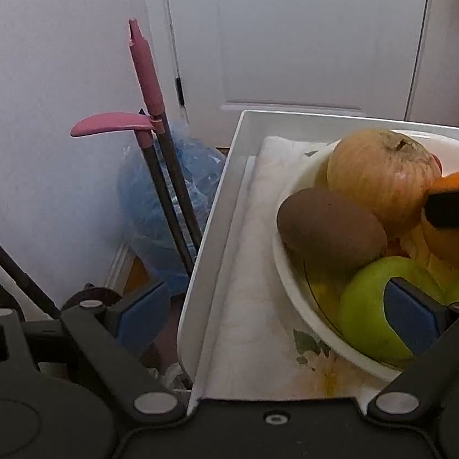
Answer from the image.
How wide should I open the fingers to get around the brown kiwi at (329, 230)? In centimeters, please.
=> 3.9 cm.
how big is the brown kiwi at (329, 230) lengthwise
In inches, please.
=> 2.4 in.
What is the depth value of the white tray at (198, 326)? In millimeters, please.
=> 207 mm.
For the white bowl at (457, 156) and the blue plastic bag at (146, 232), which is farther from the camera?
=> The blue plastic bag.
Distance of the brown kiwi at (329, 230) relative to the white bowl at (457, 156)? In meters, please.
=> 0.152 m.
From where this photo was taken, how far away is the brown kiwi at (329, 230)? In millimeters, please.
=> 208 mm.
